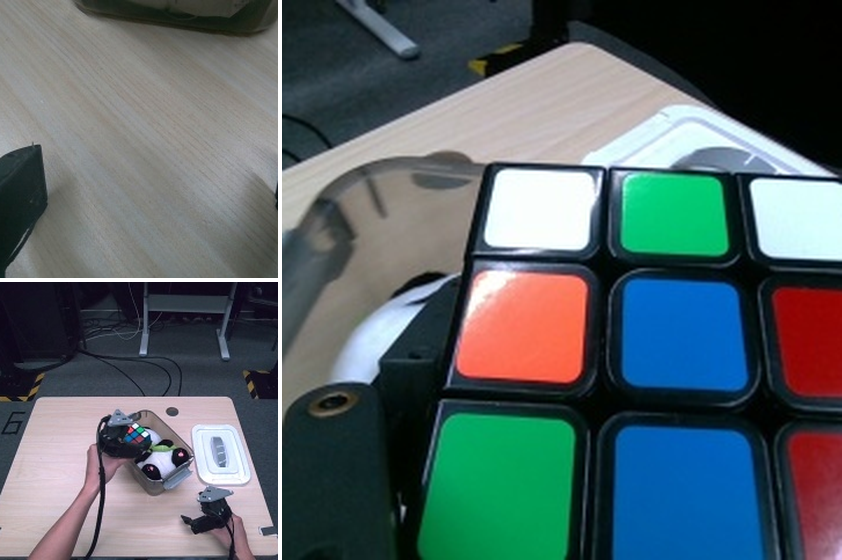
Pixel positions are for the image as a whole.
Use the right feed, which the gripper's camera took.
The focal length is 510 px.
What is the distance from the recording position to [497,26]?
192.0 cm

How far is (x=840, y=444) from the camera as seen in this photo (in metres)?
0.063

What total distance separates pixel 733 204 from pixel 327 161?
423 mm

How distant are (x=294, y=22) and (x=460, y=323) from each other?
88.10 inches

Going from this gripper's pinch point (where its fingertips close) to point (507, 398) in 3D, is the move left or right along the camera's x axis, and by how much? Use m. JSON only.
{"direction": "left", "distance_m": 0.027}

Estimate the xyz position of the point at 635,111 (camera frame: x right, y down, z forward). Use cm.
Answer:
(7.2, -16.6, 49.1)

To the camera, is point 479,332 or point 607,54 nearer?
point 479,332

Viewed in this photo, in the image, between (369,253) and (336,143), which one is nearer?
(369,253)

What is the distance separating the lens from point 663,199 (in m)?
0.088

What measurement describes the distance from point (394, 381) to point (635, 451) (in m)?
0.038

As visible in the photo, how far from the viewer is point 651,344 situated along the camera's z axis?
0.073 meters

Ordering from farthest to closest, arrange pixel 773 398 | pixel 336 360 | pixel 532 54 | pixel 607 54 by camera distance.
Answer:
pixel 532 54 → pixel 607 54 → pixel 336 360 → pixel 773 398

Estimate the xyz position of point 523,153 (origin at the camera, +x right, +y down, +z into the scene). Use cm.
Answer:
(-3.3, -11.1, 44.6)

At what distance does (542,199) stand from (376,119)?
63.41 inches

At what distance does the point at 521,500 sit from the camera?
63mm

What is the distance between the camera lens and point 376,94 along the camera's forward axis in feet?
5.317

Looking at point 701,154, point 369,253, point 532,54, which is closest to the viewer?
point 369,253

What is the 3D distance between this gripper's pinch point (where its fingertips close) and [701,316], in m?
0.038

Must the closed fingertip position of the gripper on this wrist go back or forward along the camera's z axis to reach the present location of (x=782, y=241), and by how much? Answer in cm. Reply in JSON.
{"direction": "back", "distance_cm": 3.1}

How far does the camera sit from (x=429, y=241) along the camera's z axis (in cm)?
26.2

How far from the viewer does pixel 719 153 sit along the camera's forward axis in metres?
0.388

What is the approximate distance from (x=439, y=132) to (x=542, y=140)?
9.2 cm

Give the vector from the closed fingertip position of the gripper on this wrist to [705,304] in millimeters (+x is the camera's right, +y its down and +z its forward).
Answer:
(3, -4, -36)

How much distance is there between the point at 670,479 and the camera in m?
0.063

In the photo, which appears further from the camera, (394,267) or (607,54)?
(607,54)

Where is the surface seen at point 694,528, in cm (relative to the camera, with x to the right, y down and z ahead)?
(1.6, 3.0, 5.9)

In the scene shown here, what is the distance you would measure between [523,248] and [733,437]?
0.141 ft
